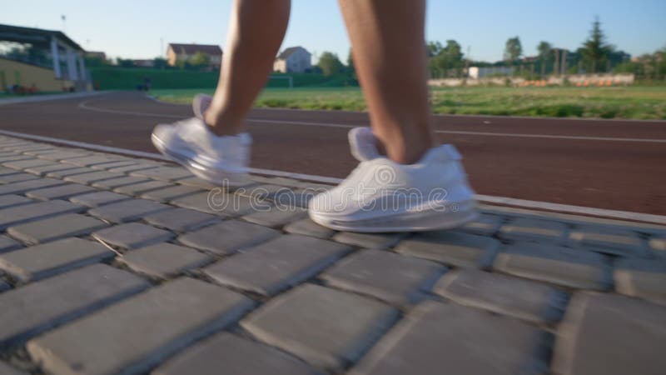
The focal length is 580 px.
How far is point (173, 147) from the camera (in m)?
1.200
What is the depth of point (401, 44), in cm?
84.3
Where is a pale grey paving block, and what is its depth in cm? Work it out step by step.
Position in the image: (320, 324)
Edges: (241, 322), (389, 326)
Span in pixels = √((389 − 241)² + (326 − 322)²) = 148 px
Actual span ≈ 16.4 cm
Depth = focal length × actual span / span in pixels = 580 × 16.4 / 148 = 64.3 cm
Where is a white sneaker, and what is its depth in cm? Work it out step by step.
Position in the image: (396, 192)
Edges: (310, 202), (469, 188)
Span in pixels = √((469 − 310)² + (202 − 188)²) = 160 px
Actual span ≈ 24.6 cm
Depth = focal length × actual span / span in pixels = 580 × 24.6 / 160 = 89.2 cm
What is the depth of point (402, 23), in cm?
83.6
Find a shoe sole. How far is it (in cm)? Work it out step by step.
Position in the image: (406, 221)
Edges: (313, 221), (478, 216)
Span in pixels = √((478 − 313)² + (221 − 216)²) = 165 px
Actual span ≈ 25.3 cm
Depth = focal length × actual span / span in pixels = 580 × 25.3 / 165 = 88.9 cm
